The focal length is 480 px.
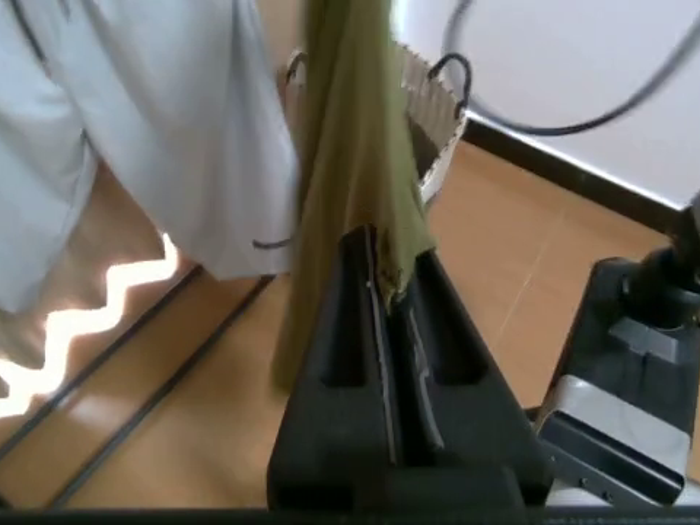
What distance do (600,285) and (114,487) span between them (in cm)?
94.4

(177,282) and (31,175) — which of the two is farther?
(177,282)

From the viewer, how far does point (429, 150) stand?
118.0 centimetres

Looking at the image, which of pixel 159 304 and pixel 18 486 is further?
pixel 159 304

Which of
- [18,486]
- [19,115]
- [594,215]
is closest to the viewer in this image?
[19,115]

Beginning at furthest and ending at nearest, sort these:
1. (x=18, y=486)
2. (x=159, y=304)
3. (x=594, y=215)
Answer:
(x=594, y=215)
(x=159, y=304)
(x=18, y=486)

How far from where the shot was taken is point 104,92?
614mm

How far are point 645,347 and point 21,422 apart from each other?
1.127m

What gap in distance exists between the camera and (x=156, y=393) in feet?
3.368

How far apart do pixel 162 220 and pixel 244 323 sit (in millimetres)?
432

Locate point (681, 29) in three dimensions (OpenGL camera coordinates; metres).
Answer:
(0.769, 0.540, -1.098)

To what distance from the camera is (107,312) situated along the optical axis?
1.068m

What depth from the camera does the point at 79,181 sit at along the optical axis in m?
0.722

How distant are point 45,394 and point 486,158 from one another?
139.0cm

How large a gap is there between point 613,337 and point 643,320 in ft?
0.149

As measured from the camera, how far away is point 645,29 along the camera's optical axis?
1.136m

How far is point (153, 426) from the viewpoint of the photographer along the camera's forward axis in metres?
0.994

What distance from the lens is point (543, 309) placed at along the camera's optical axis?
1229 mm

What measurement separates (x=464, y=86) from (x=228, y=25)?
1.078 meters

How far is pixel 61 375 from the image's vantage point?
1.014 meters

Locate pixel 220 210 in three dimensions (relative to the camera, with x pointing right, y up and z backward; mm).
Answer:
(-218, 87, -799)

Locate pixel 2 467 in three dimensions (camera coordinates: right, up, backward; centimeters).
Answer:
(-68.3, -40.3, -91.2)

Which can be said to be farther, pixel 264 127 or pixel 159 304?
pixel 159 304
